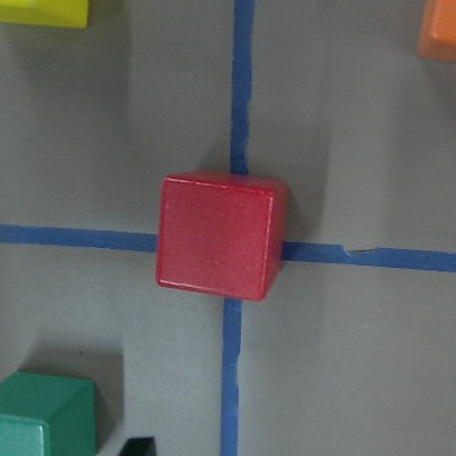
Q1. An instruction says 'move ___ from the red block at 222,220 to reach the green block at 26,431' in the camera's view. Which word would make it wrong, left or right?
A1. right

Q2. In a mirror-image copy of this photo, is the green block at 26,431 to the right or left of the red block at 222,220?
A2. right

